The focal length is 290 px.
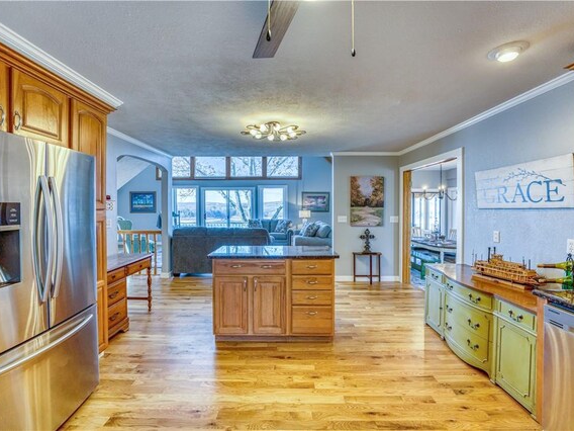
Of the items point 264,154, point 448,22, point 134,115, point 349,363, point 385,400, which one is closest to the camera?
point 448,22

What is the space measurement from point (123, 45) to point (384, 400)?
9.85ft

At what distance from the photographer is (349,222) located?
18.4ft

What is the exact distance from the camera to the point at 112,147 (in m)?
3.90

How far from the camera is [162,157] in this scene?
18.4 ft

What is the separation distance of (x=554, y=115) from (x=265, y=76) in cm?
238

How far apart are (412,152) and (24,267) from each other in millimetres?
5195

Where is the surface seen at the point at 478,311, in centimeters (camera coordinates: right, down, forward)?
(158, 79, 249)

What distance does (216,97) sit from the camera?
2699mm

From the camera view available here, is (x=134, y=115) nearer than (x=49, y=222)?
No

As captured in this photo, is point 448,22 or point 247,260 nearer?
point 448,22

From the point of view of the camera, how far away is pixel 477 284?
2.57m

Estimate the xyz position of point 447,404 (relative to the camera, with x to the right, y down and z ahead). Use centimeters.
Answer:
(114, 135, 214)

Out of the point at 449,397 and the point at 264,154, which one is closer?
the point at 449,397

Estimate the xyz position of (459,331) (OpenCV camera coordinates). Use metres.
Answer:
(1.58, 1.06, 2.75)

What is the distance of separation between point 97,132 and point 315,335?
9.35ft

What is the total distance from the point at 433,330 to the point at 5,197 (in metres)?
3.87

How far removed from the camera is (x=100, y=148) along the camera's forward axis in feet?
8.56

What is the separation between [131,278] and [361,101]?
5.19m

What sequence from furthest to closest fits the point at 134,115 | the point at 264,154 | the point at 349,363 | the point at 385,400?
the point at 264,154 → the point at 134,115 → the point at 349,363 → the point at 385,400

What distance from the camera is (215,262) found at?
2974 millimetres

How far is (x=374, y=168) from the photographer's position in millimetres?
5578

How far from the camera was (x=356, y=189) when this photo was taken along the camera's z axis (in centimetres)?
557
